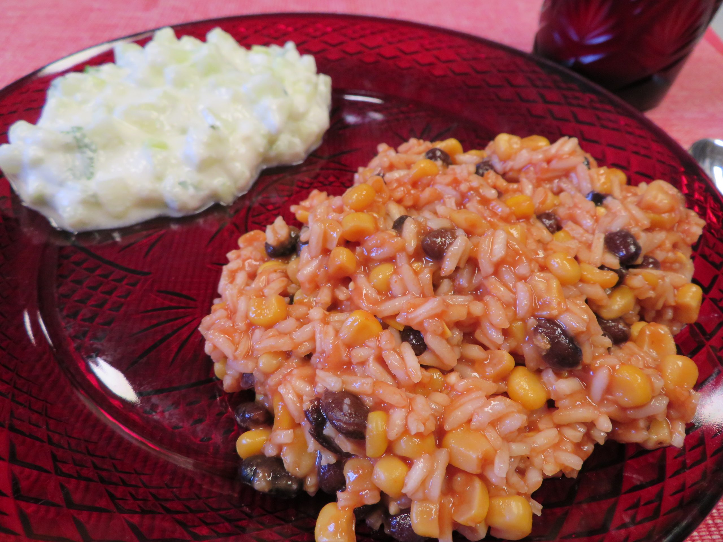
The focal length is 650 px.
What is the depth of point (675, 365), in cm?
13.4
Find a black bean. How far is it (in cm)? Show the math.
Pixel: (269, 476)
Opposite edges: (241, 464), (300, 490)
Size in pixels = sqrt((300 - 241)^2 + (490 - 464)^2) = 64 px
Real size ≈ 1.3 cm
Distance from the camera = focal length * real size / size in pixels = 650 * 1.3 / 64 = 13.2 cm
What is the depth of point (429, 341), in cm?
13.1
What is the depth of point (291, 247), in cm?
16.5
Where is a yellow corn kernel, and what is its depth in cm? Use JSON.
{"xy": [468, 449], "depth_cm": 12.1}
